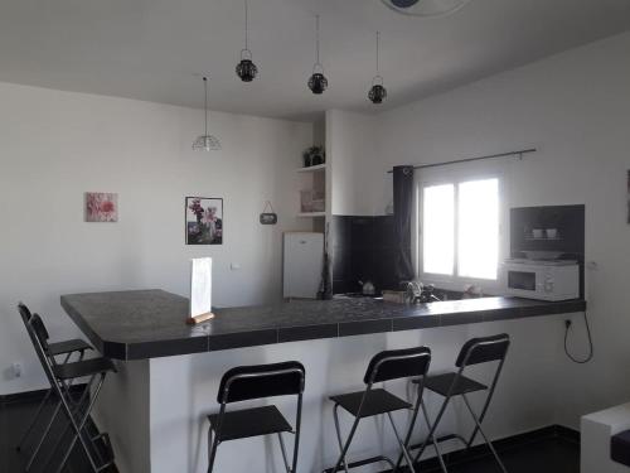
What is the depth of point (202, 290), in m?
2.25
